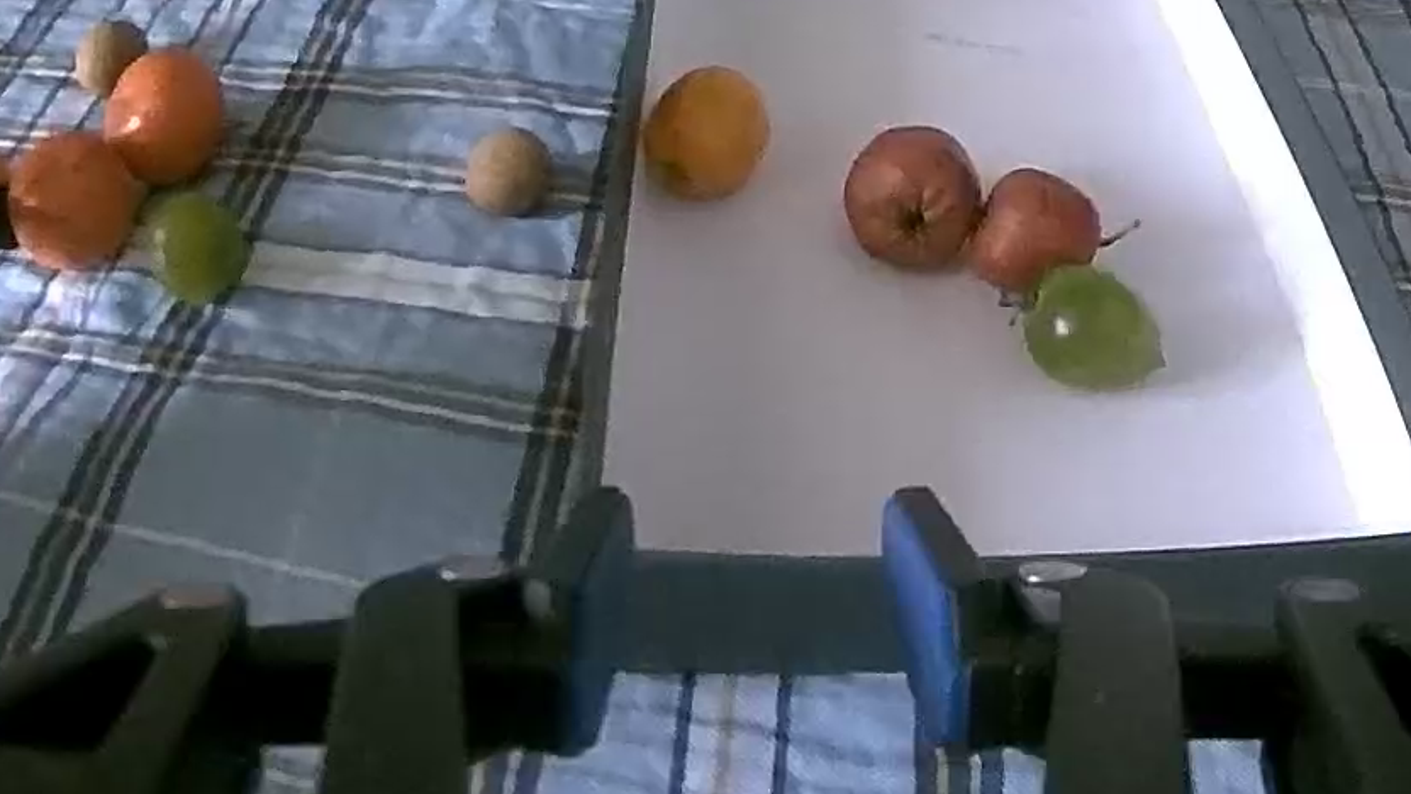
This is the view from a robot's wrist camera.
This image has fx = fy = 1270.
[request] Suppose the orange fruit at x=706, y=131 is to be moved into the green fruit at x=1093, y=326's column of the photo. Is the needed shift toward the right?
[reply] Yes
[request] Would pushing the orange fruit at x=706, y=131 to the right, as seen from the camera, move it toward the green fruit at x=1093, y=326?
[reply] Yes
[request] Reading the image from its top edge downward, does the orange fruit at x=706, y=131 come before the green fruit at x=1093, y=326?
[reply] Yes
